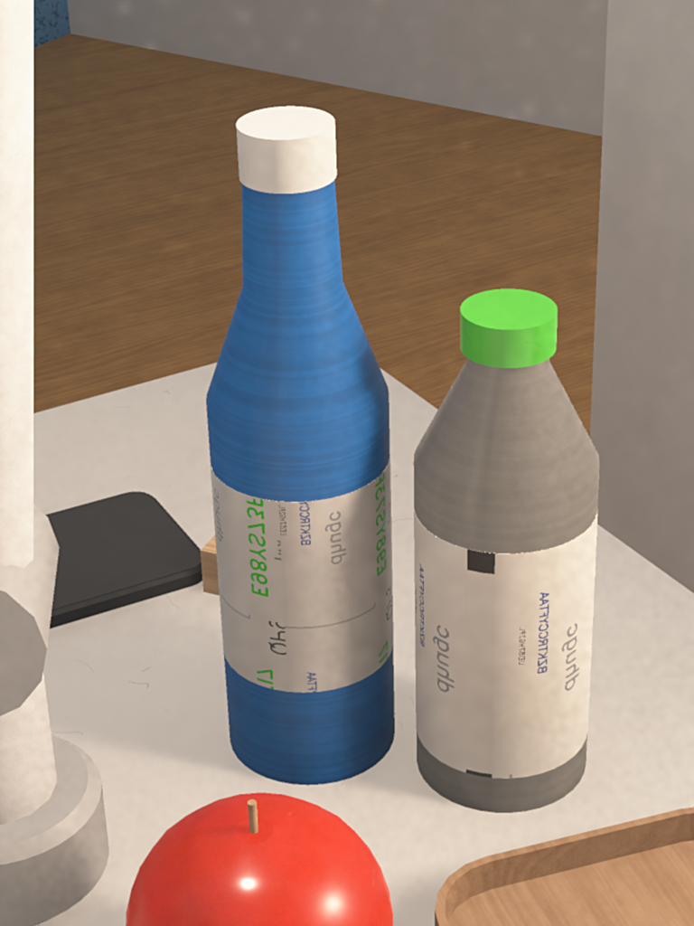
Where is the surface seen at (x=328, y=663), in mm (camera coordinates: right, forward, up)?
(-6, 642, -67)

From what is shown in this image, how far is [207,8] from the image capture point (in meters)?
4.072

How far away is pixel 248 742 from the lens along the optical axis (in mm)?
669

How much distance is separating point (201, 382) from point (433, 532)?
13.74 inches

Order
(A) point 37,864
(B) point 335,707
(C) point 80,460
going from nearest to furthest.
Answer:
(A) point 37,864, (B) point 335,707, (C) point 80,460

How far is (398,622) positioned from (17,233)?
0.292 metres

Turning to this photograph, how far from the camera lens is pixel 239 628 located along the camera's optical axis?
2.119ft

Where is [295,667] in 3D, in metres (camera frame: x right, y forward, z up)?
(-0.017, 0.642, -0.069)

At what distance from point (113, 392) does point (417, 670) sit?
13.01 inches

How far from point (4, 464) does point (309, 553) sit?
11.9 cm

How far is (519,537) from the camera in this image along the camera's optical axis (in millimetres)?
596

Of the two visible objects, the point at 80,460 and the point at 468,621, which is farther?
the point at 80,460

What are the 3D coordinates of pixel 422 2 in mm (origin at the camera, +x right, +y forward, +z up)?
(149, 3757, 907)

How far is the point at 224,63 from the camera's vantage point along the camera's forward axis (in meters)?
4.107

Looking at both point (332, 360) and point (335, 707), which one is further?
point (335, 707)

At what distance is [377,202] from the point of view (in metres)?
3.390

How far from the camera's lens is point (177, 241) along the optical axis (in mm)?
3256

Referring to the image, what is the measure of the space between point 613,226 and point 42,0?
3.394 meters

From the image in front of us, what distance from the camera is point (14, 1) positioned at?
0.481 metres

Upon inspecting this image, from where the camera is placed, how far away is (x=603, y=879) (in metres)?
0.616

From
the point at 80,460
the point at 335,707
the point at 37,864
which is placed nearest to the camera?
the point at 37,864

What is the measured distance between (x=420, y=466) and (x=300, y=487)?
39 millimetres

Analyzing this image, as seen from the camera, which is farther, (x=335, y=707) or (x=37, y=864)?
(x=335, y=707)
